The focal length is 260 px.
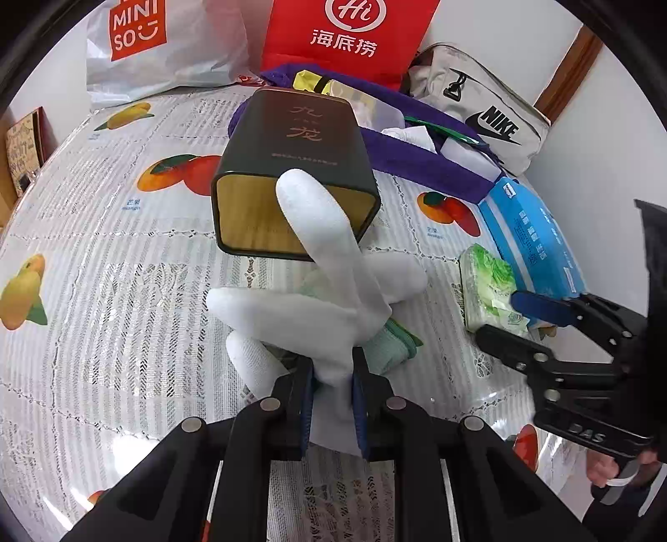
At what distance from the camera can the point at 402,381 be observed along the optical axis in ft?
0.441

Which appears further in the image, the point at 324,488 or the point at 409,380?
the point at 409,380

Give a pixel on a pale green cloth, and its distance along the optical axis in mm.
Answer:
[388,346], 135 mm

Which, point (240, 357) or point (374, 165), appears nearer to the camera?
point (240, 357)

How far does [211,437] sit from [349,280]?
0.079 m

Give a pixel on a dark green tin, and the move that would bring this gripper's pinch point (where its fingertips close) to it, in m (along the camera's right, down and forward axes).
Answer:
(292,163), offset (-0.016, -0.091, -0.027)

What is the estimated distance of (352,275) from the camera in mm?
105

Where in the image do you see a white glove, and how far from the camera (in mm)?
(339,260), 102 mm

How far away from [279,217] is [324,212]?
3.7 centimetres

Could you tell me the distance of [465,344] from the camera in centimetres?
16.0

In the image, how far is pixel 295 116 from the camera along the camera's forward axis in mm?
126

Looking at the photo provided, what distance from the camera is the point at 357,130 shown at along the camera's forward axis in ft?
0.454

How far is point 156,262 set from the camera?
0.127 m

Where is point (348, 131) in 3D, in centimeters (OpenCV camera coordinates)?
(1.2, -9.4, 13.1)

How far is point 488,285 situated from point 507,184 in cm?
13.8

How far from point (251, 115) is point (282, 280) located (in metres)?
0.101

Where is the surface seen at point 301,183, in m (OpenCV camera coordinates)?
(-0.010, -0.041, 0.092)

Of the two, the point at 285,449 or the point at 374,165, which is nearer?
the point at 285,449

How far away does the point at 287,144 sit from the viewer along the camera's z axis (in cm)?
10.9

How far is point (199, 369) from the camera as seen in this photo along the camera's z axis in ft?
0.359
